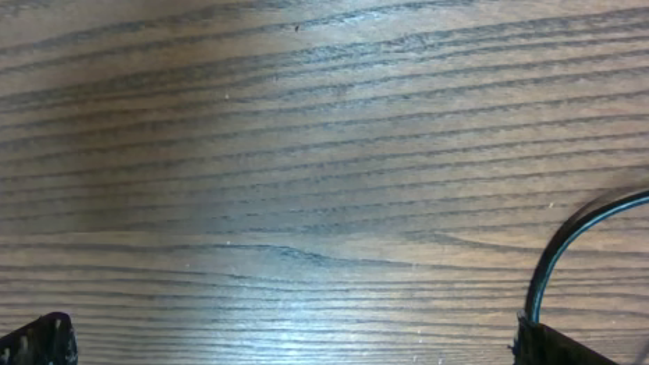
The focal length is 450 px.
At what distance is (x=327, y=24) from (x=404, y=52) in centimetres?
3.0

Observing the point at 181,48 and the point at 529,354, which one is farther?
the point at 181,48

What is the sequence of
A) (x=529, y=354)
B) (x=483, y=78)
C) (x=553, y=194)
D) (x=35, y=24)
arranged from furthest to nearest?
1. (x=553, y=194)
2. (x=483, y=78)
3. (x=35, y=24)
4. (x=529, y=354)

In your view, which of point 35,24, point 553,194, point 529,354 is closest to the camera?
point 529,354

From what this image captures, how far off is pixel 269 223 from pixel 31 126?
0.310ft

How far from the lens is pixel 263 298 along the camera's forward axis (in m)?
0.193

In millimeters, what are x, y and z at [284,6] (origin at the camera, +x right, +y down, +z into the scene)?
(-14, -61, 155)

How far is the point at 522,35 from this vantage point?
170 mm

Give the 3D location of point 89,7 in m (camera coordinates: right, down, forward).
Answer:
(-0.079, -0.059, 0.147)

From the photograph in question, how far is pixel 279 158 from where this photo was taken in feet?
0.568

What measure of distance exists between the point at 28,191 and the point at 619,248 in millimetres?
249

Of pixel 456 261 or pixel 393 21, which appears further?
pixel 456 261

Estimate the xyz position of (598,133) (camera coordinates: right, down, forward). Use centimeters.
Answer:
(11.0, -2.0, 18.7)

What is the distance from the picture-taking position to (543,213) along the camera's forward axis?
19.7cm

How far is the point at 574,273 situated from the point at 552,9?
0.117 metres

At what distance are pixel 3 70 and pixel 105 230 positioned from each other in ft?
0.220

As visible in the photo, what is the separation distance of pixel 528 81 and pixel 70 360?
17.3cm

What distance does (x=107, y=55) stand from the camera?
0.153m

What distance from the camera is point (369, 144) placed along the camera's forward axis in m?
0.176

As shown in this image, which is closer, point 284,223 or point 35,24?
point 35,24

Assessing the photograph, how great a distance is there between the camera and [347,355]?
0.686 feet

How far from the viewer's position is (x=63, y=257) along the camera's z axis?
0.573 ft

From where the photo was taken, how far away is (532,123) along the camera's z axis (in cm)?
18.2
